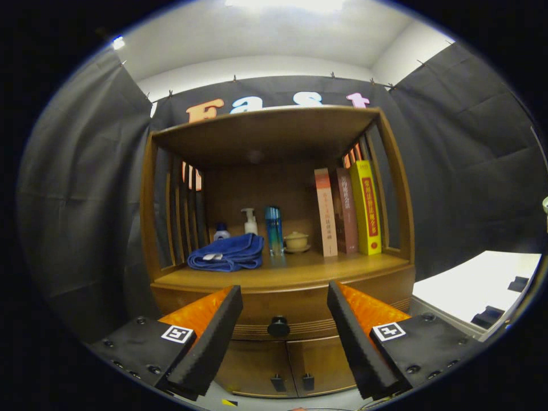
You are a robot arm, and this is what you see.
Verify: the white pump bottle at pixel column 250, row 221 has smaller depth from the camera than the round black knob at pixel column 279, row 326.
No
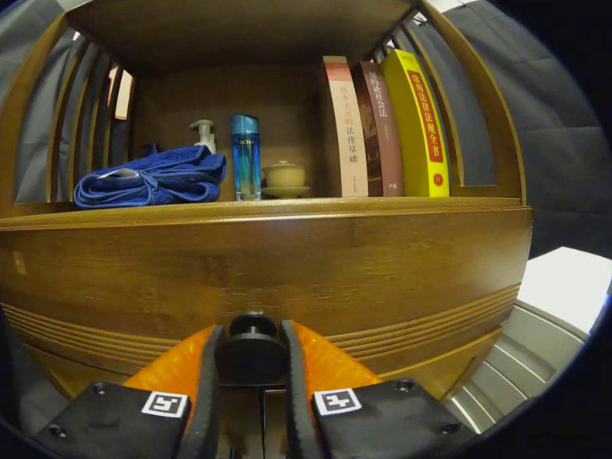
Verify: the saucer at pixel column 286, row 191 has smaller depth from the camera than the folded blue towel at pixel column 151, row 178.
No
